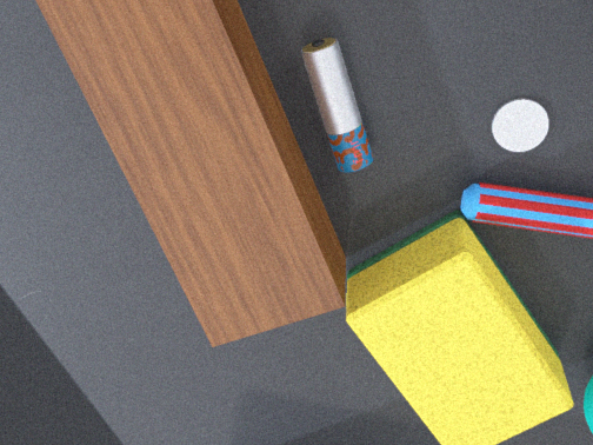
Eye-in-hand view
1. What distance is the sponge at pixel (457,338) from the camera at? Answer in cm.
39.3
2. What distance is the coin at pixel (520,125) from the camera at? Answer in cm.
39.1
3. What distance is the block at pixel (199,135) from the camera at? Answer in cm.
36.0
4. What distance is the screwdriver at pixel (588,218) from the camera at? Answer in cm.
39.3
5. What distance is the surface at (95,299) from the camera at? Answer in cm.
43.9
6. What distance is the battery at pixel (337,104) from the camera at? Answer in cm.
37.8
